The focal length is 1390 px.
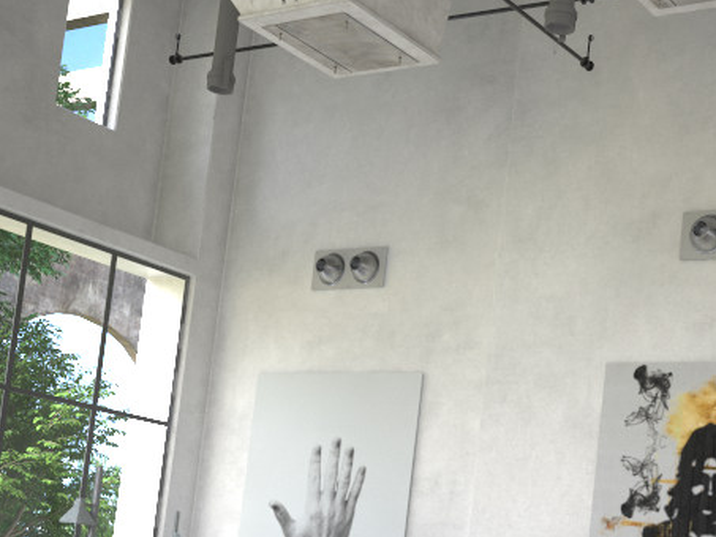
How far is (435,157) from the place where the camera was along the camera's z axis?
1550 cm

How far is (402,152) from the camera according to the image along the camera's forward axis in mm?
15808

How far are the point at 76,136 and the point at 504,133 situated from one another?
4929 mm

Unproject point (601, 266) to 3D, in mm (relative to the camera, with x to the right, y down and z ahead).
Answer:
(2330, -33, 13305)

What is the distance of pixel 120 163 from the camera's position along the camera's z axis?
55.7ft

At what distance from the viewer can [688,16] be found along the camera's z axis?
13439mm

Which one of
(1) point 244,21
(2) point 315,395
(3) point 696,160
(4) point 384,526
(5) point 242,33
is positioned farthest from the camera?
(5) point 242,33

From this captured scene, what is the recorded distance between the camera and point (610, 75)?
1381cm

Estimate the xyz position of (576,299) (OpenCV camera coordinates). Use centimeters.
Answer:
(210, 29, 1338)

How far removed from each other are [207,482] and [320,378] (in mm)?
1972

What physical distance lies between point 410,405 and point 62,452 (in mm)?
21219

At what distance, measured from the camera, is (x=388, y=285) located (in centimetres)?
1546

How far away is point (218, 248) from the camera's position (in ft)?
55.8

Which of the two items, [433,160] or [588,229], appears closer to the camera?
[588,229]

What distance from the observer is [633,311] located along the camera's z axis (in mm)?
12959

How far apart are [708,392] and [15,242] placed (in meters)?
26.8

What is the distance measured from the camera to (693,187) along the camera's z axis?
1291 centimetres

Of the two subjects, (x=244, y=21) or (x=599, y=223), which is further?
(x=599, y=223)

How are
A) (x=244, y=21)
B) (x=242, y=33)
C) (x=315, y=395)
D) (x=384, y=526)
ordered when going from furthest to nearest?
1. (x=242, y=33)
2. (x=315, y=395)
3. (x=384, y=526)
4. (x=244, y=21)

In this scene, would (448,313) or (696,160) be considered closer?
(696,160)

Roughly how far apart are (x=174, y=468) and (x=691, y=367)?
6.55 metres

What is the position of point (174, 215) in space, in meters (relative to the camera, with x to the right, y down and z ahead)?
(-2.15, -0.59, 17.15)

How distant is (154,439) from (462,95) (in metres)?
23.6
